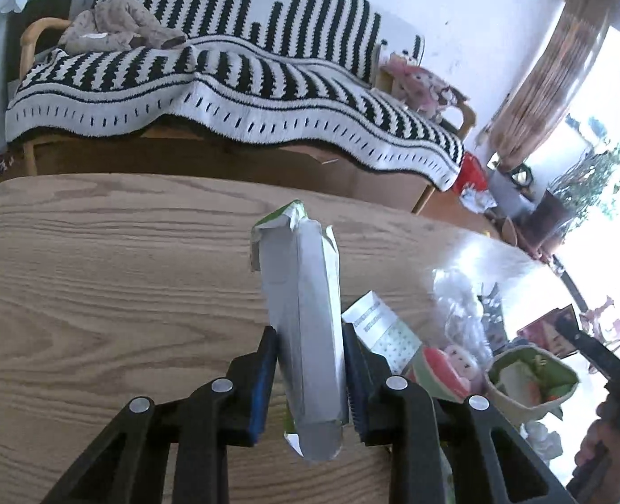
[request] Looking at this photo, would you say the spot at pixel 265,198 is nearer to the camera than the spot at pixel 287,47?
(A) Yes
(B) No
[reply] A
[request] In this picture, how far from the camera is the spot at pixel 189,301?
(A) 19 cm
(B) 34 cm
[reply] A
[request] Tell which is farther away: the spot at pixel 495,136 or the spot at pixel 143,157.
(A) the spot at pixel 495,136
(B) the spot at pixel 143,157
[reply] A
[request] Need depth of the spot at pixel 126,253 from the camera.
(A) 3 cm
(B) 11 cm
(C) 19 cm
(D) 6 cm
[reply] C
